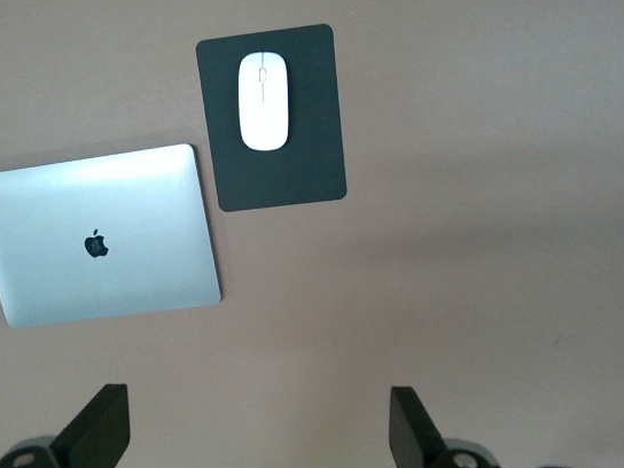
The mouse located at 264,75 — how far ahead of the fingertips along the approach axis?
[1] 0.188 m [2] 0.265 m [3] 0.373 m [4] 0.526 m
[3]
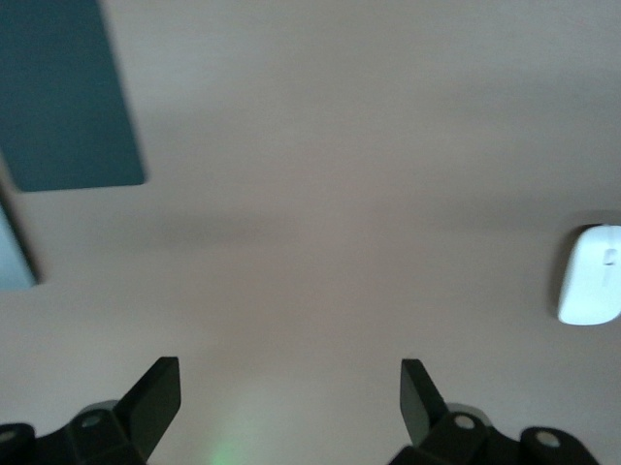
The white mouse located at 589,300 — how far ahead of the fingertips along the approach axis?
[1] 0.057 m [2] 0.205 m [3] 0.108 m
[2]
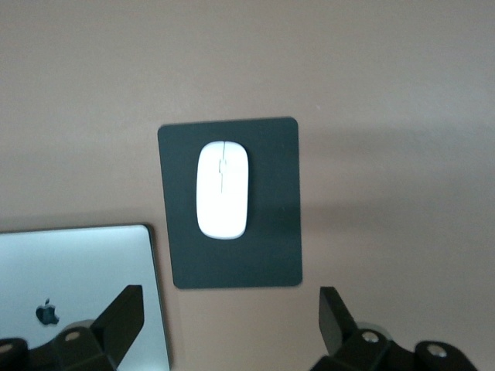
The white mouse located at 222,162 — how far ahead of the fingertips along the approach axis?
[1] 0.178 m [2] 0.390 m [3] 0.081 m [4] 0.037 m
[1]
